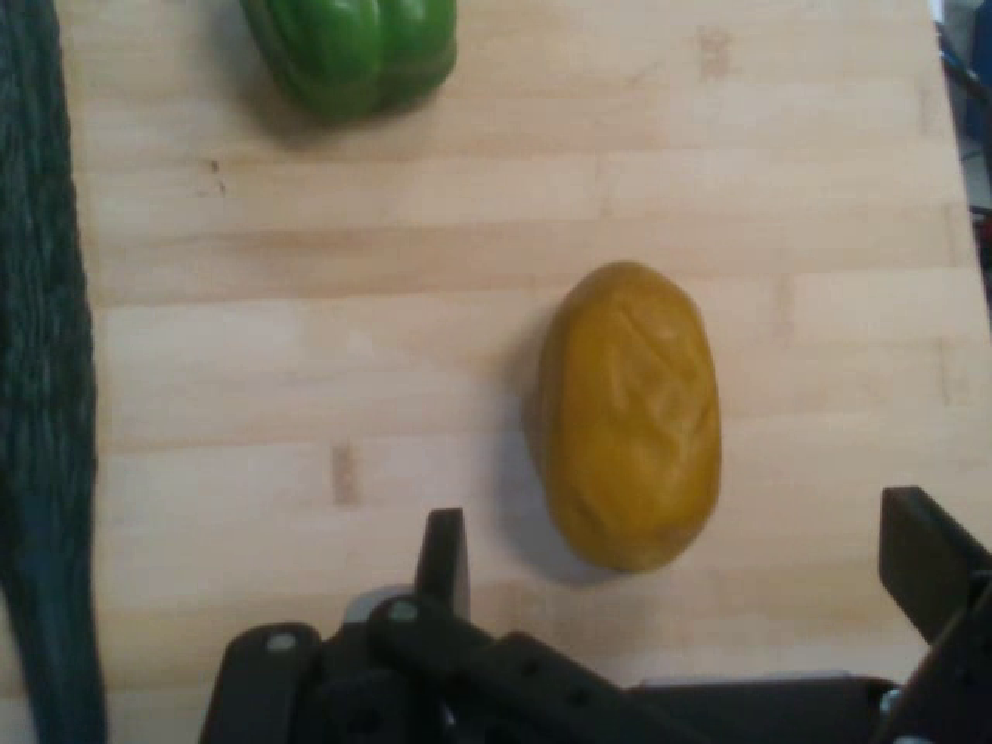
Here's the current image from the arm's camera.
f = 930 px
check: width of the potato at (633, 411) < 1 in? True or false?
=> False.
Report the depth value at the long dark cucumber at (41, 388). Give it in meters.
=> 0.285 m.
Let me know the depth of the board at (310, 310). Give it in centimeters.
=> 31.3 cm.
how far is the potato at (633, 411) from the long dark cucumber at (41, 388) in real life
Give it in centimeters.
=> 17.7 cm.
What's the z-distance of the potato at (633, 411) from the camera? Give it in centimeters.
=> 26.0 cm.
